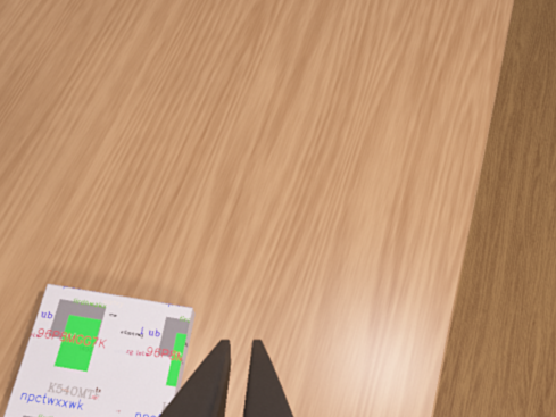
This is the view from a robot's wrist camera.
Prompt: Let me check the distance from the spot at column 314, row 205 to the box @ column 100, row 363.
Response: 18.4 centimeters

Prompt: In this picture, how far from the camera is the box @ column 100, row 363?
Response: 29.5 centimeters

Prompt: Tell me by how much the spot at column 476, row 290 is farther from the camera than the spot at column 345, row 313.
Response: 77.8 centimeters

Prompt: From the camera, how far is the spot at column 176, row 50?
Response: 41.7 centimeters

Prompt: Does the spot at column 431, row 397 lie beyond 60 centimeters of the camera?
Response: no

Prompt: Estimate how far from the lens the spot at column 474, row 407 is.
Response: 102.4 centimeters

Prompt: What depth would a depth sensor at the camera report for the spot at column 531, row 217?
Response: 119.9 centimeters

